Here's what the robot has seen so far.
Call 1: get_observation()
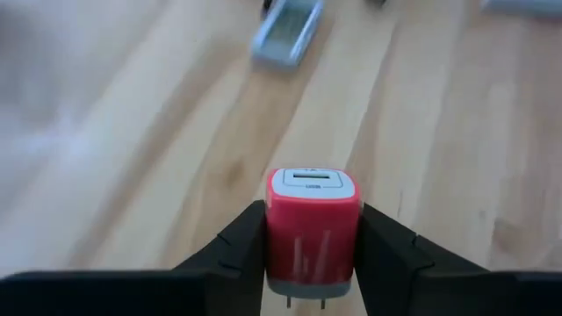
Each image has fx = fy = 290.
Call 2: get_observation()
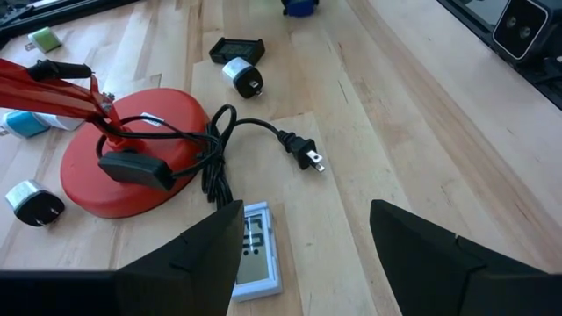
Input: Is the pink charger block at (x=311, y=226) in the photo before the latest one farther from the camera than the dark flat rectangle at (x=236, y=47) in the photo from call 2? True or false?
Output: False.
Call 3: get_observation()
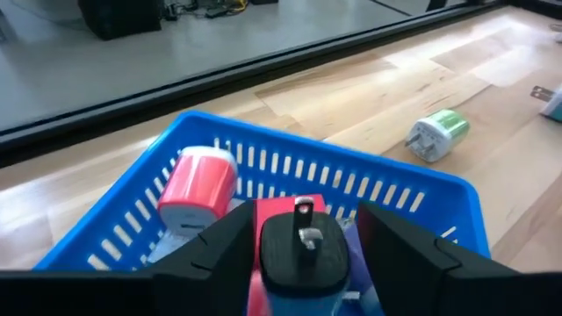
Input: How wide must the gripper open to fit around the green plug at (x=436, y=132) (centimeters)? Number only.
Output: 3.0
